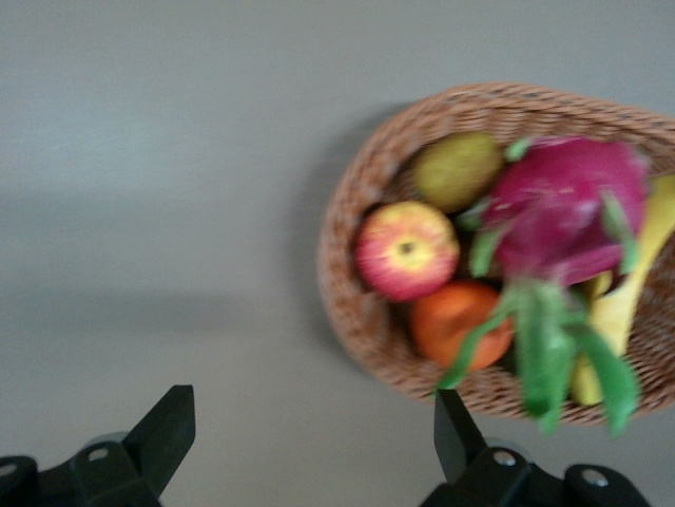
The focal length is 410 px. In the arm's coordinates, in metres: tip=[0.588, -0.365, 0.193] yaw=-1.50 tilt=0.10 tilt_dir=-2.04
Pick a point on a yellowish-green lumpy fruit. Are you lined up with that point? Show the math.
Yellowish-green lumpy fruit: at (458, 168)
Going straight down, the gripper lands at: (309, 298)
Error right in the image ≈ 0.105 m
Error up in the image ≈ 0.105 m
Image right, in the arm's axes = (cos(yaw), sin(yaw)) = (cos(-1.50), sin(-1.50)) = (0.071, -0.997)
Image up, in the arm's axes = (-sin(yaw), cos(yaw)) = (0.997, 0.071)
Move = error right * image right + error up * image up = 0.105 * (0.071, -0.997) + 0.105 * (0.997, 0.071) = (0.112, -0.097) m
New position = tip + move = (0.588, -0.365) + (0.112, -0.097) = (0.700, -0.462) m
Distance to move = sqrt(0.112^2 + (-0.097)^2) = 0.148 m
Lined up (within 0.02 m)? 0.148 >= 0.02, so no
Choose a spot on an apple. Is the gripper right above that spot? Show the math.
Apple: at (406, 252)
Going straight down, the gripper lands at: (309, 298)
Error right in the image ≈ 0.067 m
Error up in the image ≈ 0.048 m
Image right, in the arm's axes = (cos(yaw), sin(yaw)) = (cos(-1.50), sin(-1.50)) = (0.071, -0.997)
Image up, in the arm's axes = (-sin(yaw), cos(yaw)) = (0.997, 0.071)
Move = error right * image right + error up * image up = 0.067 * (0.071, -0.997) + 0.048 * (0.997, 0.071) = (0.053, -0.063) m
New position = tip + move = (0.588, -0.365) + (0.053, -0.063) = (0.641, -0.428) m
Distance to move = sqrt(0.053^2 + (-0.063)^2) = 0.082 m
Lined up (within 0.02 m)? 0.082 >= 0.02, so no
